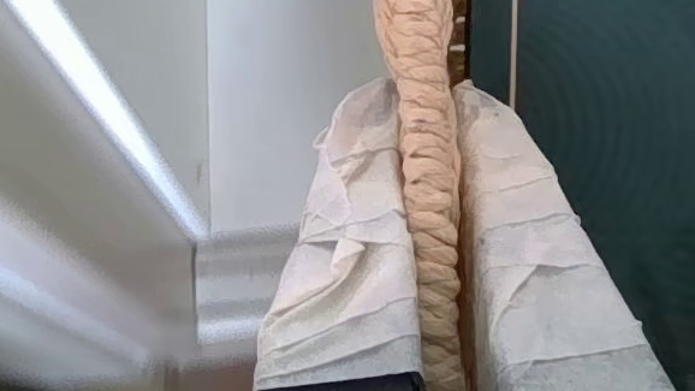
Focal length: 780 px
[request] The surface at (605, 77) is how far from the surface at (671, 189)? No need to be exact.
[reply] Approx. 30 mm
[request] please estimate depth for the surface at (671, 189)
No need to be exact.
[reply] Approx. 179 mm
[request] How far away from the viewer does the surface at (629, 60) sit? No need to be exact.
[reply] Approx. 174 mm
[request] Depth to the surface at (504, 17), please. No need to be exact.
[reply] Approx. 175 mm
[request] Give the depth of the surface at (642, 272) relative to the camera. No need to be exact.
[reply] Approx. 181 mm
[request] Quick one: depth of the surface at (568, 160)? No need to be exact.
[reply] Approx. 180 mm
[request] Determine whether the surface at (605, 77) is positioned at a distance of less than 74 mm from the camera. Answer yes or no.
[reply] No
